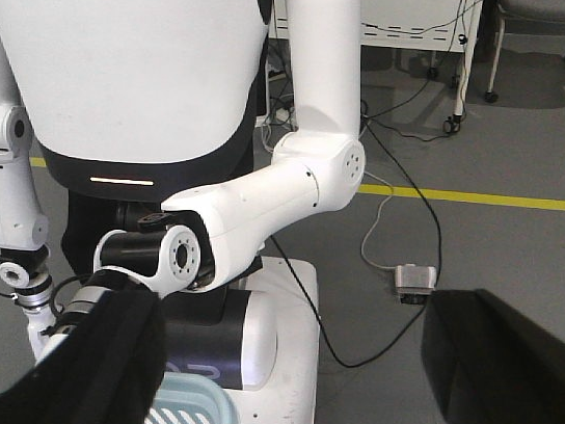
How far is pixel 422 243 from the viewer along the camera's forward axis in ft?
5.616

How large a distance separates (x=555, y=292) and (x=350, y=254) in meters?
0.616

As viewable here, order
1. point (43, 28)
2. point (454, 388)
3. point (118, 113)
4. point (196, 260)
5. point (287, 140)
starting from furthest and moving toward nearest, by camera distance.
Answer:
point (287, 140) > point (118, 113) > point (43, 28) > point (196, 260) > point (454, 388)

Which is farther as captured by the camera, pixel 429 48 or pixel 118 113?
pixel 429 48

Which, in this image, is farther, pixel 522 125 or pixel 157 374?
pixel 522 125

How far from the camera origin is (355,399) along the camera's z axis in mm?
1288

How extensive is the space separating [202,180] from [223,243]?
0.170 metres

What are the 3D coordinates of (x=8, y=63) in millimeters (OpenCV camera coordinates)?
(-363, -197, 687)

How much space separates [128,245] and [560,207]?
1803mm

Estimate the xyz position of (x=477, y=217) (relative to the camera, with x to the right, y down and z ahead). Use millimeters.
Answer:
(689, 20, 1806)

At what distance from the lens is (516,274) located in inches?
62.71

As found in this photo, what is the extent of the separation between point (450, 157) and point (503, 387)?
2.137 metres

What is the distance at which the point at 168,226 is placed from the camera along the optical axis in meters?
0.432

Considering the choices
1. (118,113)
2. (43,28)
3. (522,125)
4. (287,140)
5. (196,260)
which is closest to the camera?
(196,260)

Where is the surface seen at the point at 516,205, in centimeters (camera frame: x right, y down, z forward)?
(85.0, -2.5, 185.1)

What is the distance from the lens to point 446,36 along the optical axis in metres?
2.033

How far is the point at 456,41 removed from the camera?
2032mm

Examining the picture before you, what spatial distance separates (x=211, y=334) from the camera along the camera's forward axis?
92.9cm

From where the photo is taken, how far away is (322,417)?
1.255 meters

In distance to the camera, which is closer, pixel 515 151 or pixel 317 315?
pixel 317 315

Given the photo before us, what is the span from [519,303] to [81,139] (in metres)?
1.356

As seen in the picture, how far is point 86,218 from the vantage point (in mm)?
791

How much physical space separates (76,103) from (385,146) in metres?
1.771
